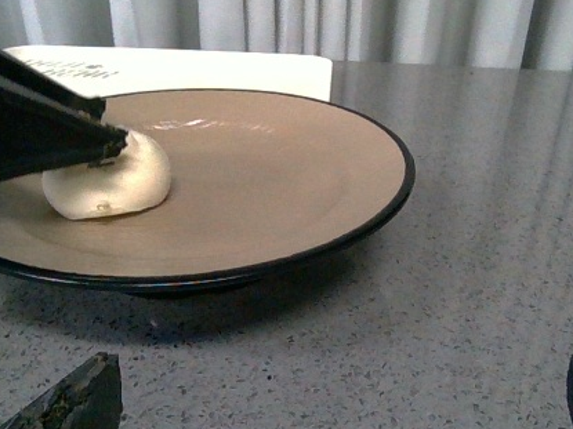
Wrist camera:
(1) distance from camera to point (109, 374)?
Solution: 9.2 cm
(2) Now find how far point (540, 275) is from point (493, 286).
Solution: 2.9 cm
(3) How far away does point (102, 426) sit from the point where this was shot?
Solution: 8.9 cm
